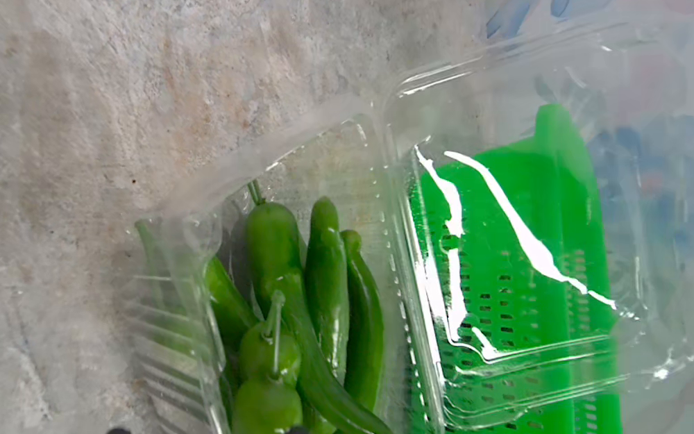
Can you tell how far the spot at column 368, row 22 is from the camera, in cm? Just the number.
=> 35.2
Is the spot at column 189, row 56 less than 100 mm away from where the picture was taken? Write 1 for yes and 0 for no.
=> 0
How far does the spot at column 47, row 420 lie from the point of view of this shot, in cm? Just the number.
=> 13.0
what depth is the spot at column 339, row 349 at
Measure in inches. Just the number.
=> 7.9
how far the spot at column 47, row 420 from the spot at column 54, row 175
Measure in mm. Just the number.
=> 72
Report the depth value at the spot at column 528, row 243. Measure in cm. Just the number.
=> 32.8
